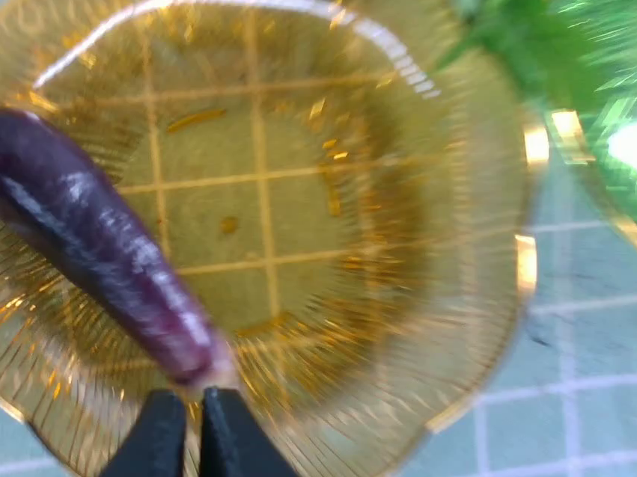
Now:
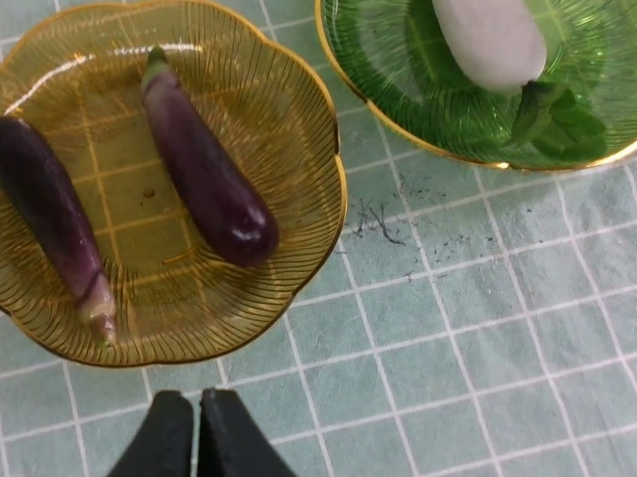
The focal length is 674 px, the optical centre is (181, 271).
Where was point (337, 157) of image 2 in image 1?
[518, 235]
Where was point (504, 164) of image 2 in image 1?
out of view
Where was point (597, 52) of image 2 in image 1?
out of view
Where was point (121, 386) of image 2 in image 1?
out of view
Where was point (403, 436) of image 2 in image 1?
out of view
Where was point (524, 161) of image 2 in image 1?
out of view
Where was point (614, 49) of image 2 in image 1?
out of view
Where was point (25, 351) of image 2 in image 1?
[33, 439]
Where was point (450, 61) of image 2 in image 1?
out of view
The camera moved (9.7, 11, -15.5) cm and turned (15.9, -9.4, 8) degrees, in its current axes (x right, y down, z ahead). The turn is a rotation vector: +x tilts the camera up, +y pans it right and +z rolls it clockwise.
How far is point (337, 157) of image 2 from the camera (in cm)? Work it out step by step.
Match in image 1: (518, 235)
Lens distortion: small
Corrected for the turn = (518, 235) rotated by (-15.9, 9.4, -8) degrees = (681, 369)
Disparity in x = 681 - 337 = 344 px
Pixels from centre = 681 - 181 = 500 px
Depth = (focal length × move right - pixels from centre × move ahead) / disparity = (674 × 9.7 - 500 × (-15.5)) / 344 = (6537.8 - (-7750)) / 344 = 14287.8 / 344 = 41.5 cm
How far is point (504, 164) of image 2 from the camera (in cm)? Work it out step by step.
Match in image 1: out of view, so can't triangulate
Depth ≈ 41.0 cm
